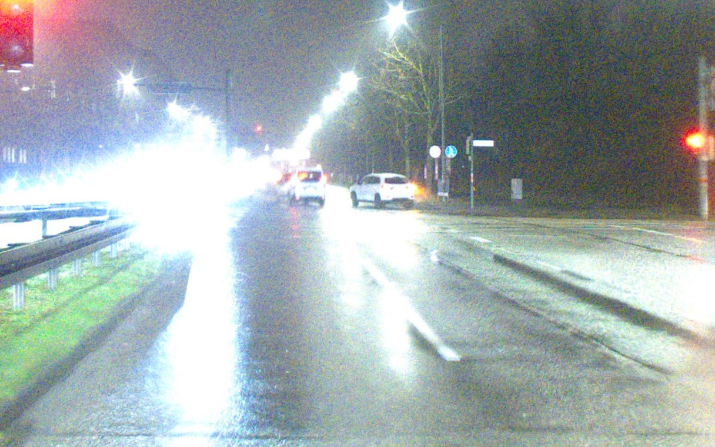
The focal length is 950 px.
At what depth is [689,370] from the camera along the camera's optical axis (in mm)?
8047

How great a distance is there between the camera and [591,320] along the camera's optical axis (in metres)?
10.7

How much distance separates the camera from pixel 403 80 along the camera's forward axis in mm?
55741

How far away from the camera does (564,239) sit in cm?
2259

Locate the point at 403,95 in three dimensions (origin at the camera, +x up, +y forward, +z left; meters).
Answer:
(7.35, 57.21, -2.76)

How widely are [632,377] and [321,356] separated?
2.59 m

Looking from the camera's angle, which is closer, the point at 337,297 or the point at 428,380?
the point at 428,380

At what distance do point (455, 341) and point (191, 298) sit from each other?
4046 mm

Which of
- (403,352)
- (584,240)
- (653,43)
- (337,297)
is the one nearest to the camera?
(403,352)

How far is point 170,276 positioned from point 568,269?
644 cm

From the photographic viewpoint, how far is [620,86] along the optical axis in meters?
53.9

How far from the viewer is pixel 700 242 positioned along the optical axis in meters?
21.6

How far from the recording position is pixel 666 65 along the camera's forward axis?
54.0 metres

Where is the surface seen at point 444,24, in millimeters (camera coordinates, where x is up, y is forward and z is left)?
(11202, 55905, -5129)

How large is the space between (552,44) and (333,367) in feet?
212

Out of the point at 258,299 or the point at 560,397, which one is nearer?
the point at 560,397

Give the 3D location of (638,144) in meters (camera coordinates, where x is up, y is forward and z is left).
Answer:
(4.43, 56.66, -16.56)

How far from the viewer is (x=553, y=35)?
6922 cm

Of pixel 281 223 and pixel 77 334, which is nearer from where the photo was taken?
pixel 77 334

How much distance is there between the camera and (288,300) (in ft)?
39.0

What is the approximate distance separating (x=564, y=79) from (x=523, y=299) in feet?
199

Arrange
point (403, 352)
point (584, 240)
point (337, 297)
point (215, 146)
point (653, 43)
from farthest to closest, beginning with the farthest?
point (653, 43) > point (215, 146) > point (584, 240) > point (337, 297) > point (403, 352)

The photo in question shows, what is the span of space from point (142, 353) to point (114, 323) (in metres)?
1.24
